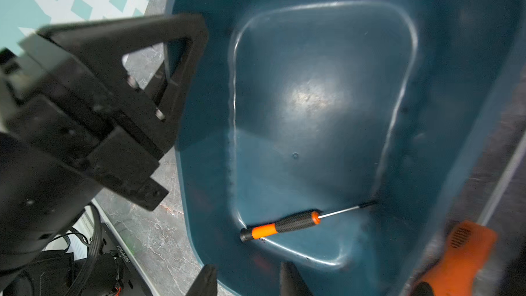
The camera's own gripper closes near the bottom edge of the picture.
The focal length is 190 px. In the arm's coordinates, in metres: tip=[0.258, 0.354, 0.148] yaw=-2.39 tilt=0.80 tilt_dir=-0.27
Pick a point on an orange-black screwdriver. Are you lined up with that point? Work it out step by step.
Orange-black screwdriver: pixel (283, 223)
Spot straight below the gripper: (304, 242)
Gap right in the picture: about -0.017 m
Gap up in the picture: about 0.019 m
Picture right, in the arm's axes = (cos(yaw), sin(yaw)) = (cos(-2.39), sin(-2.39)) = (-0.731, -0.683)
Picture up, in the arm's axes = (-sin(yaw), cos(yaw)) = (0.683, -0.731)
Move = gap right * picture right + gap up * picture up = -0.017 * (-0.731, -0.683) + 0.019 * (0.683, -0.731) = (0.025, -0.002) m
New position = tip + move = (0.258, 0.354) + (0.025, -0.002) = (0.283, 0.352) m
Length of the move = sqrt(0.025^2 + (-0.002)^2) = 0.025 m
Lined up (within 0.02 m)? 0.025 >= 0.02, so no
